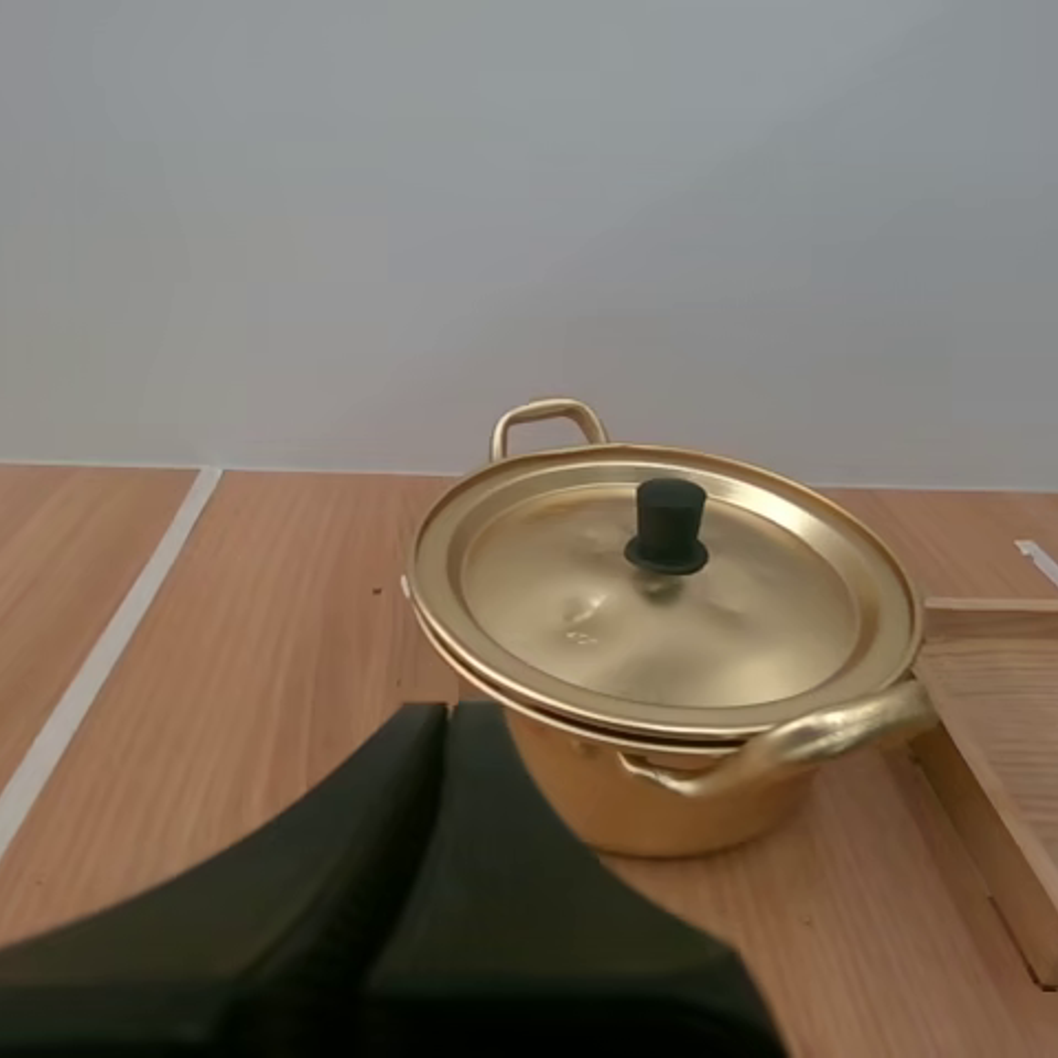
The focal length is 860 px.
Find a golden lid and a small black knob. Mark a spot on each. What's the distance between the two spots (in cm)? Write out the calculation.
Golden lid: at (794, 609), depth: about 27.3 cm
Small black knob: at (664, 523), depth: about 27.3 cm
Offset in the image plane: about 5.0 cm
Depth offset = 27.3 - 27.3 = 0.0 cm
Total distance = sqrt(offset in the image plane^2 + depth offset^2) = sqrt(5.0^2 + 0.0^2) = 5.0 cm
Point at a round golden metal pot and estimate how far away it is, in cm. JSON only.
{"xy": [673, 805], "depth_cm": 24.5}
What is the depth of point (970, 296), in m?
0.453
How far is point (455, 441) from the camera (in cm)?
48.3
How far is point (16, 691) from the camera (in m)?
0.321
